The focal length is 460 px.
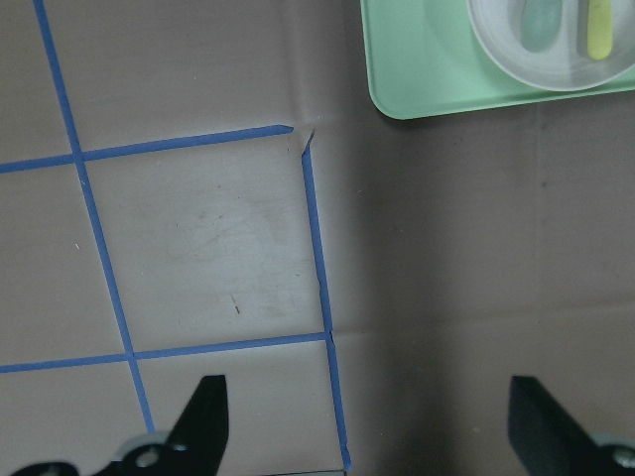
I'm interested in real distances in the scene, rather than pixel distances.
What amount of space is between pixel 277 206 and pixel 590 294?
1.203 ft

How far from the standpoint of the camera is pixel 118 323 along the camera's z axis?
1.768 ft

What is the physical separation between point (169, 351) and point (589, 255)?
0.494 metres

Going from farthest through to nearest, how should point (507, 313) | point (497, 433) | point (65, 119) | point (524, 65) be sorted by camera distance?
point (497, 433) → point (507, 313) → point (65, 119) → point (524, 65)

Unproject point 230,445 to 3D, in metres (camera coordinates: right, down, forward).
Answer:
(-0.115, 0.264, 0.580)

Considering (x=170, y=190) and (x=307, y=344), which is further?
(x=307, y=344)

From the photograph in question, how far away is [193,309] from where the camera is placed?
1.748 ft

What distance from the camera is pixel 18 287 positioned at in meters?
0.529

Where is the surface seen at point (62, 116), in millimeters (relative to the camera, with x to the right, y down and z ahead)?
(-272, -127, 479)

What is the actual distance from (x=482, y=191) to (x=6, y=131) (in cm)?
51.1

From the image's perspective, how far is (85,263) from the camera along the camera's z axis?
52.0 centimetres

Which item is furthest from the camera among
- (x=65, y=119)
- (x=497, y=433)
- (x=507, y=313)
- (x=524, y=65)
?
(x=497, y=433)

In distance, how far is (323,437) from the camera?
1.883ft

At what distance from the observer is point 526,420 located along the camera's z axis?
0.133 metres

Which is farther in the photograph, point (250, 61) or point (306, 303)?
point (306, 303)

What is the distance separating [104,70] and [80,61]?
0.99 inches

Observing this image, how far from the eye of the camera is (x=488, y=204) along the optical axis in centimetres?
49.5

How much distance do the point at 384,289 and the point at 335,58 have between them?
25.3 cm

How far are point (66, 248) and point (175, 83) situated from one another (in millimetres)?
223

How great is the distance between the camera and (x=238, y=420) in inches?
22.43

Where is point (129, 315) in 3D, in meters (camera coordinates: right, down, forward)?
(-0.225, 0.092, 0.536)

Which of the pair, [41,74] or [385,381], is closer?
[41,74]

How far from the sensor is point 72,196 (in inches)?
19.71
